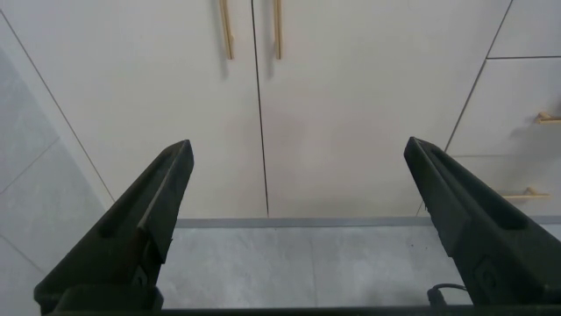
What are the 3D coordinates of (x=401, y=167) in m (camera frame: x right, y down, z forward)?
(0.283, 0.016, 0.683)

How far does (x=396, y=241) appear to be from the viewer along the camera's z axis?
33.89 inches

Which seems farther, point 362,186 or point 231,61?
point 362,186

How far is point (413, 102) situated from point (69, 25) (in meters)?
0.639

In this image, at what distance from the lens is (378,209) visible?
30.88 inches

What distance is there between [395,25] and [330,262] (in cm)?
62.5

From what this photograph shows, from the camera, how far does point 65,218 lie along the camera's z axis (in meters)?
0.632

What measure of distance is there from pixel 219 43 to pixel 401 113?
1.256 ft

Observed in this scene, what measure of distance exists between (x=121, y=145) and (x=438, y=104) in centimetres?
68.2

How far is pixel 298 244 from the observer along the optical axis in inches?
33.80

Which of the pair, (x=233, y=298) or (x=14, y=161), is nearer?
(x=14, y=161)

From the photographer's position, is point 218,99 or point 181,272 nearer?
point 218,99

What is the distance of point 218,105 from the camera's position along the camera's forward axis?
0.571 m

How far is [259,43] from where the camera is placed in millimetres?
493

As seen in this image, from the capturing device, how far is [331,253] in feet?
2.754

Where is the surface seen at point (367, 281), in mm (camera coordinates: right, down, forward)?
(232, 330, 778)

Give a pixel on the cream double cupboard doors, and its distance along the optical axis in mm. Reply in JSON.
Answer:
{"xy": [351, 105], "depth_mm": 574}

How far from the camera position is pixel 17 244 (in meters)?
0.530
